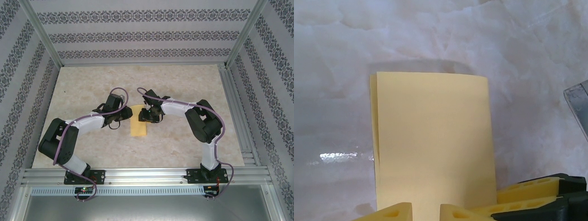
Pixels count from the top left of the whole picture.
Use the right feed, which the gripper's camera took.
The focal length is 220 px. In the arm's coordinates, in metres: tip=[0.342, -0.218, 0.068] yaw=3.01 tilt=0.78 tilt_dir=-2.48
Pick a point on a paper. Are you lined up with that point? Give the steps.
Paper: at (431, 136)
Spot straight below the gripper: (379, 192)
Offset right in the picture: about 0.033 m
Offset up in the picture: about 0.035 m
Picture right, in the arm's axes = (cos(yaw), sin(yaw)) = (cos(3.01), sin(3.01)) = (-0.991, 0.131)
Picture up, in the arm's axes = (-sin(yaw), cos(yaw)) = (-0.131, -0.991)
Move = offset right * picture right + offset up * picture up = 0.033 * (-0.991, 0.131) + 0.035 * (-0.131, -0.991) = (-0.037, -0.030) m
New position = tip + move = (0.342, -0.218) + (-0.037, -0.030) = (0.305, -0.248) m
Distance to move = sqrt((-0.037)^2 + (-0.030)^2) = 0.048 m
Lined up (within 0.02 m)? 0.048 >= 0.02, so no
